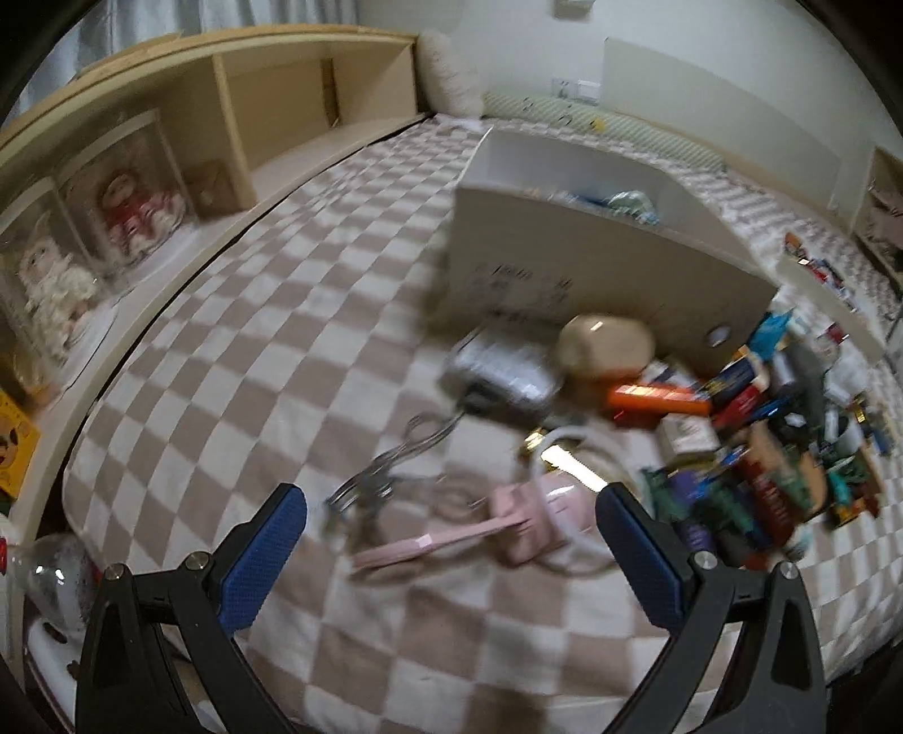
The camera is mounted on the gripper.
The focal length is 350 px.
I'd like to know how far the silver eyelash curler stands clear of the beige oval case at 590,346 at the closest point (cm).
7
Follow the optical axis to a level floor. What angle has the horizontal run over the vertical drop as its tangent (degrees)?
42
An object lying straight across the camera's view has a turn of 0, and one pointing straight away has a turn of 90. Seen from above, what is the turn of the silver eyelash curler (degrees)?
53
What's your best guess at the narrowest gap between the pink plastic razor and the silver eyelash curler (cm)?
2
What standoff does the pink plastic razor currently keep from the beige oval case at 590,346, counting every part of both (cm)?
7
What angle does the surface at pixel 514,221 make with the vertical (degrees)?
1
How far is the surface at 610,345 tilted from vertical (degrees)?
45
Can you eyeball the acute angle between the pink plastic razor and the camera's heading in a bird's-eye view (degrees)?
80
